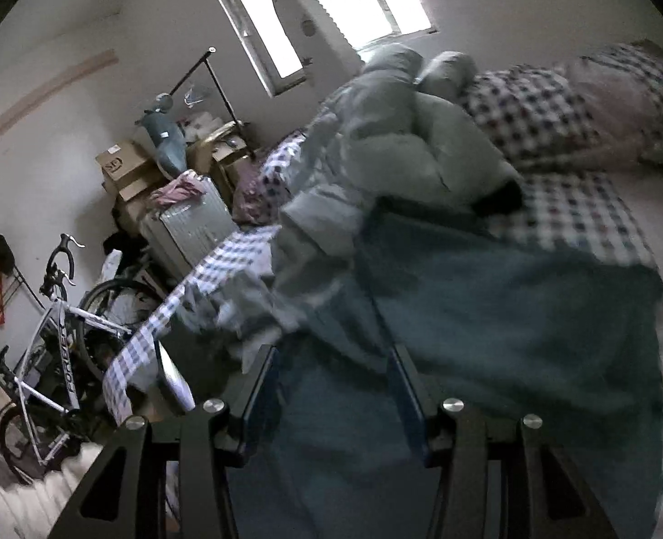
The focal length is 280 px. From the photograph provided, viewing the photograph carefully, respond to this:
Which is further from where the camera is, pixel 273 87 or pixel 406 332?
pixel 273 87

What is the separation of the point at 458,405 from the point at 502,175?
498 millimetres

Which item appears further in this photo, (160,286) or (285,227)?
(160,286)

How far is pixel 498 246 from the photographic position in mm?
316

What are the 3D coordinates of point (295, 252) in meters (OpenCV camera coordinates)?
(-0.066, -0.030, 0.510)

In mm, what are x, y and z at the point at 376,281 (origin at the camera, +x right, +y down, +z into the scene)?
(63, 16, 391)

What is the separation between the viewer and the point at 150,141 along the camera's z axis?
129.2 cm

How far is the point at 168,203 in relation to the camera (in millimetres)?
1160

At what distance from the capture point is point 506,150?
0.546 metres

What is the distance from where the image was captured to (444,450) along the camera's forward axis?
0.061 metres

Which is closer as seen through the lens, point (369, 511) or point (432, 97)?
point (369, 511)

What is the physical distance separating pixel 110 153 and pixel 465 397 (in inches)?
79.25

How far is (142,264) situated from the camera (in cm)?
148.1

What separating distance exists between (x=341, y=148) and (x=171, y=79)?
1.801m

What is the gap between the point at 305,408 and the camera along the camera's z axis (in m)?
0.289

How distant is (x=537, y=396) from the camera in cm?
17.0

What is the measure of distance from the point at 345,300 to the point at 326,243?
117 millimetres
